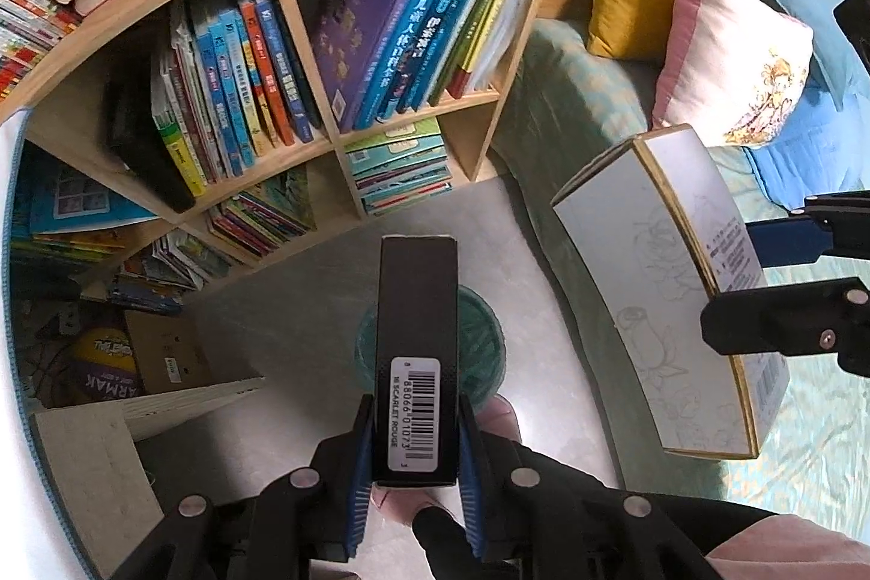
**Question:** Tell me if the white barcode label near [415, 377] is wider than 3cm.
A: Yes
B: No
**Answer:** B

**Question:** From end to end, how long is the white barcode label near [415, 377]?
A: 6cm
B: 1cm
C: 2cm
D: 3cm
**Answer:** D

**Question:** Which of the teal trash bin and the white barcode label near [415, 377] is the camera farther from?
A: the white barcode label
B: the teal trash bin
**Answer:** B

